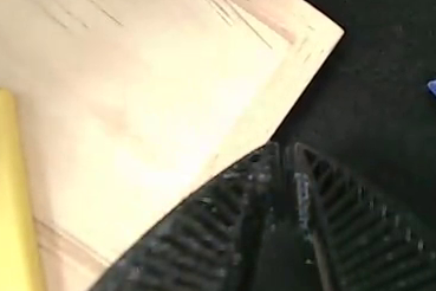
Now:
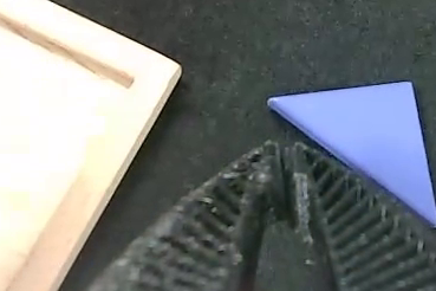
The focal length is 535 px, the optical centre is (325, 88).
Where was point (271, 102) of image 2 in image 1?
[431, 84]
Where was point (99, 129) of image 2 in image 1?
[252, 87]
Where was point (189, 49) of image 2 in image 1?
[352, 10]
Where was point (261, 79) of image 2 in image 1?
[424, 56]
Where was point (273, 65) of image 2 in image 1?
out of view
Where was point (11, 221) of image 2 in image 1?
[153, 172]
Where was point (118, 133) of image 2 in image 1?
[274, 95]
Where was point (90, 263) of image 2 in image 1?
hidden
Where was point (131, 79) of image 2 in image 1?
[293, 38]
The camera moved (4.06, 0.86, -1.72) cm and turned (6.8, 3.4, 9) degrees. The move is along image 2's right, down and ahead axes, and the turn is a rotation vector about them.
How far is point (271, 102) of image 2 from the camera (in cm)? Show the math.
In image 1: (431, 84)
Lens distortion: small
Without the rotation = (431, 84) rotated by (-6.8, -3.4, -9) degrees = (402, 133)
Disparity in x = 402 − 271 = 131 px
Pixels from centre = 402 − 325 = 77 px
Depth = (focal length × move right − pixels from centre × move ahead) / disparity = (535 × 4.06 − 77 × (-1.72)) / 131 = (2172.1 − (-132.44)) / 131 = 2304.54 / 131 = 17.6 cm
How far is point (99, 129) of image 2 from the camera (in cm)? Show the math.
In image 1: (252, 87)
Lens distortion: small
Without the rotation = (252, 87) rotated by (-6.8, -3.4, -9) degrees = (225, 165)
Disparity in x = 225 − 99 = 126 px
Pixels from centre = 225 − 325 = -100 px
Depth = (focal length × move right − pixels from centre × move ahead) / disparity = (535 × 4.06 − (-100) × (-1.72)) / 126 = (2172.1 − 172) / 126 = 2000.1 / 126 = 15.9 cm
